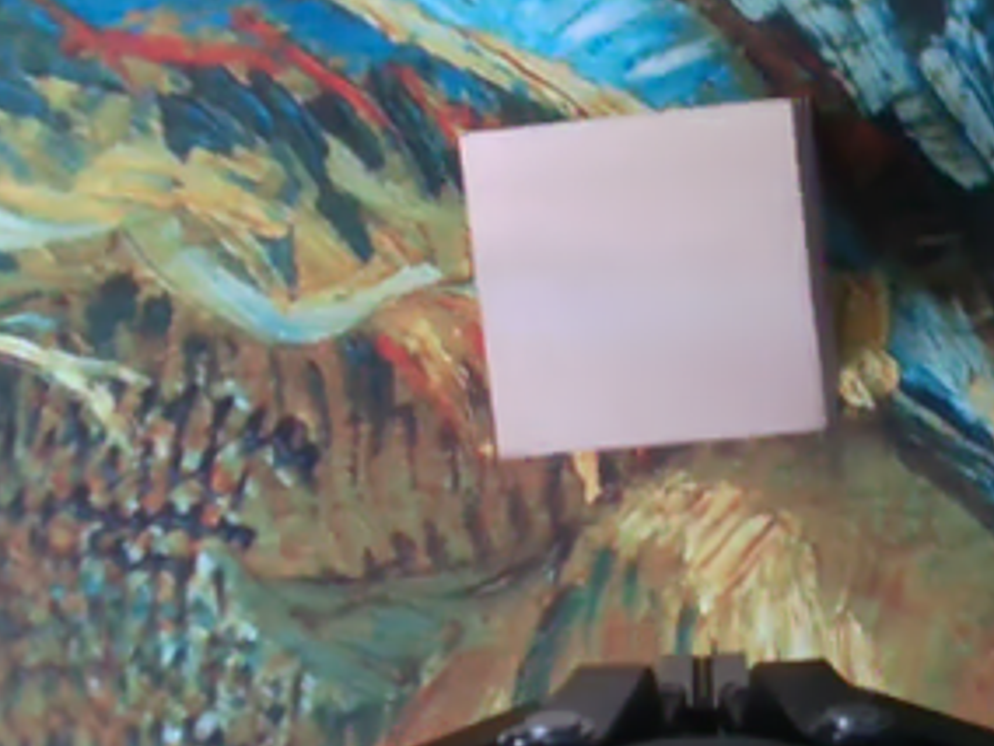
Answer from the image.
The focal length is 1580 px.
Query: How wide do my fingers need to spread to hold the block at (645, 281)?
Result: 6.1 cm.
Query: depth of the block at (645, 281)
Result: 27.5 cm.
